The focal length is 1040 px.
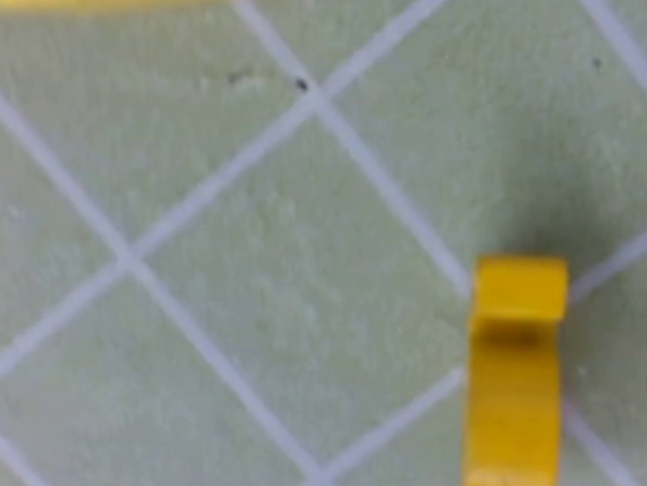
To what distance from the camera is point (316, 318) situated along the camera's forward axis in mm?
164

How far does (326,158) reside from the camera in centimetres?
15.8

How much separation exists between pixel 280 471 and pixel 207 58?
0.219 feet

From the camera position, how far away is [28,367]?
17.1 cm

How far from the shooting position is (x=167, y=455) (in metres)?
0.172

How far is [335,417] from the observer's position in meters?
0.167

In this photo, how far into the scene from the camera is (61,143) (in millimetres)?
163

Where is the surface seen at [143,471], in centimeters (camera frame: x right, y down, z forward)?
(-3.0, 3.8, 17.3)

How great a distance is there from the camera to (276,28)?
0.509 feet

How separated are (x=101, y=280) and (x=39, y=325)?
0.013m

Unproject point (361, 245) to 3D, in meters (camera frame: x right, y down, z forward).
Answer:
(0.006, 0.000, 0.160)

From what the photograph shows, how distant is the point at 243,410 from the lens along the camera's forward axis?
168 millimetres

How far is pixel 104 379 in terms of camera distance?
17.0 cm

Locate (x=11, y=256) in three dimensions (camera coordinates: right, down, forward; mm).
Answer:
(-50, 2, 168)

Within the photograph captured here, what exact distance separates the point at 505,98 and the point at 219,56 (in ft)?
0.140

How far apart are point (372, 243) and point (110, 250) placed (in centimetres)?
4.1

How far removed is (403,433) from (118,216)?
5.6 centimetres
